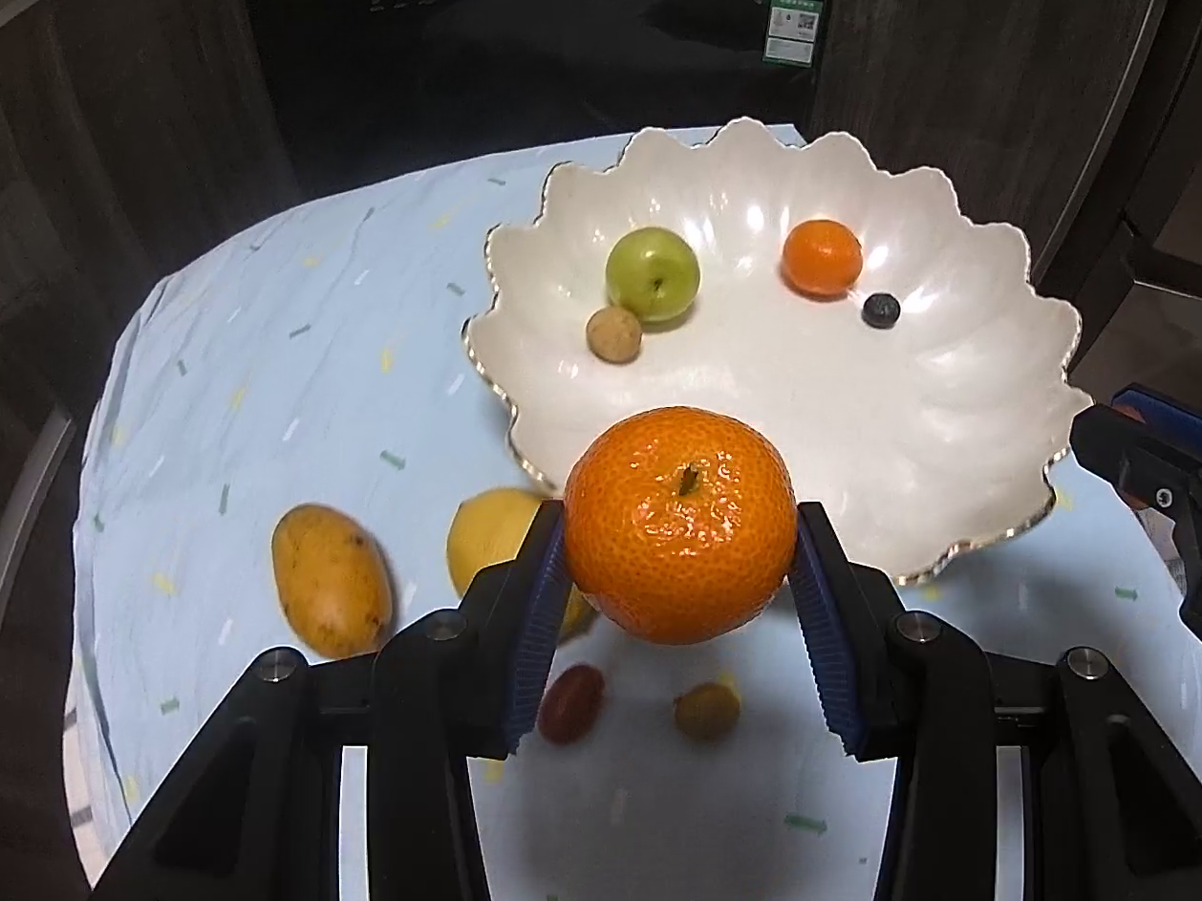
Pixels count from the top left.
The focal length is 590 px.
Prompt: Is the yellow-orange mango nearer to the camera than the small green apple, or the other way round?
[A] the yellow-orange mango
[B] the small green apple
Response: A

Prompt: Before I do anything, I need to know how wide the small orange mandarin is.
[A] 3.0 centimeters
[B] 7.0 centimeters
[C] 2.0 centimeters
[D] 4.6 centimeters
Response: D

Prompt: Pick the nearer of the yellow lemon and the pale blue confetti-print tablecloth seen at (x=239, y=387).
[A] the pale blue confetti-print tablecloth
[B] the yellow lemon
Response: B

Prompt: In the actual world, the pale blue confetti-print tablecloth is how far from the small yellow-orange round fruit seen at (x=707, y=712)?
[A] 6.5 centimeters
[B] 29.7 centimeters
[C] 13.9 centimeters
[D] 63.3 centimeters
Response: B

